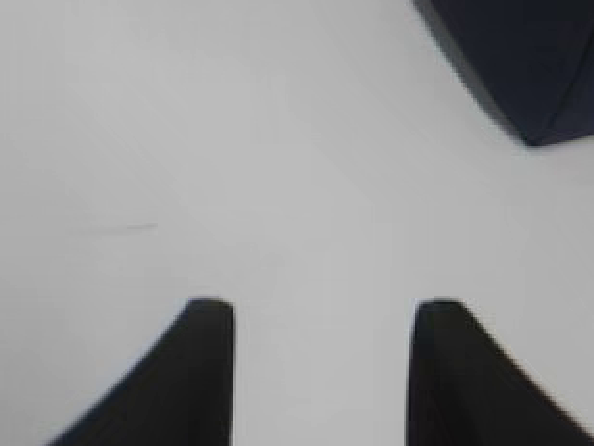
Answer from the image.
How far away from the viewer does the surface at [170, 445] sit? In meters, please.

Looks like 0.08m.

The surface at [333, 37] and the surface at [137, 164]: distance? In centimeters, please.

About 13cm, straight-line.

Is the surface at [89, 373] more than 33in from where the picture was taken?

no

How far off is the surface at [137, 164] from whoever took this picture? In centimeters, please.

That's 44cm.

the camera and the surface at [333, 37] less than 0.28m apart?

no

